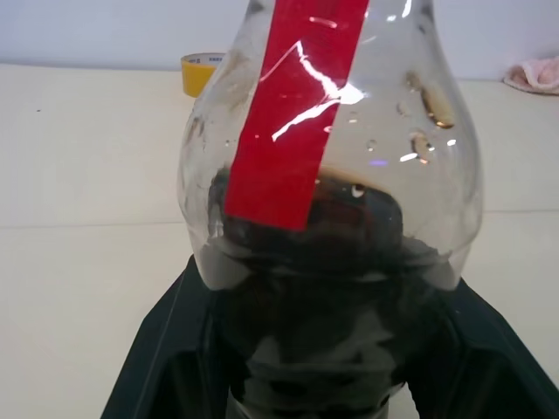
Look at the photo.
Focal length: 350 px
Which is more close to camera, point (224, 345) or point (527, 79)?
Going with point (224, 345).

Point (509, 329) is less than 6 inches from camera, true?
yes

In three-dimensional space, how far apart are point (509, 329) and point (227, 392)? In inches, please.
My estimate is 2.2 inches.

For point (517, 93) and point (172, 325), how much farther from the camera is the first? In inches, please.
It's 20.0 inches deeper.

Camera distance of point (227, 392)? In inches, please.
About 2.7 inches from the camera.

